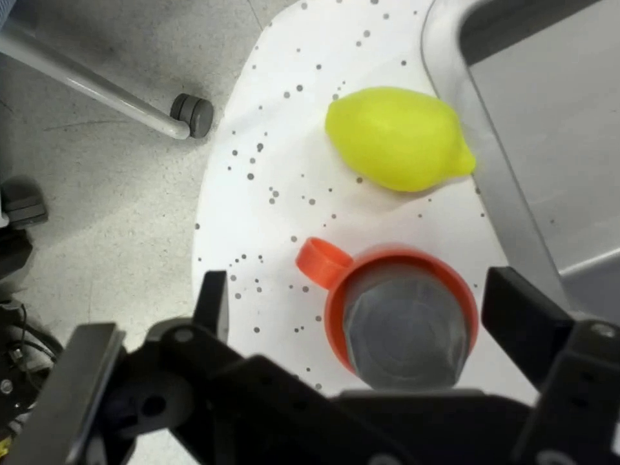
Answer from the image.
> Identify the one closer to the camera: the spot at pixel [615, 265] or the lemon near [398, 139]. Answer in a sentence.
The closer one is the lemon near [398, 139].
> If I'm looking through this camera, how far away is the spot at pixel [17, 217] in centimetres? Roughly is fine. Answer in a sentence.
Its depth is about 78 cm.
> what depth is the white speckled desk near [278, 233] at
Measure in centimetres. Roughly is fine. Answer in a sentence.
It's 23 cm away.
> From the viewpoint of this shot, is the spot at pixel [617, 247] under 70 cm away? Reply YES or NO.
YES
> Is the spot at pixel [400, 360] more in the foreground than the sink near [501, 190]? Reply YES or NO.
YES
